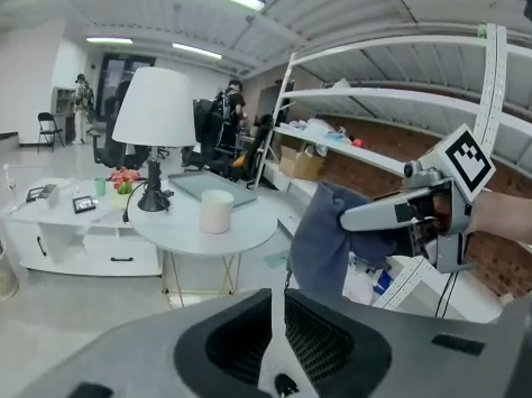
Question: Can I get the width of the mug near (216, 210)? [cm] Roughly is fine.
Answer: To fit around the mug near (216, 210), the fingers should spread 8 cm.

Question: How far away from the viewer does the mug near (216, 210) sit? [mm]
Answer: The mug near (216, 210) has a depth from the camera of 397 mm.

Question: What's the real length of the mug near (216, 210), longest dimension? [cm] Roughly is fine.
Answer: From one end to the other, the mug near (216, 210) is roughly 11 cm.

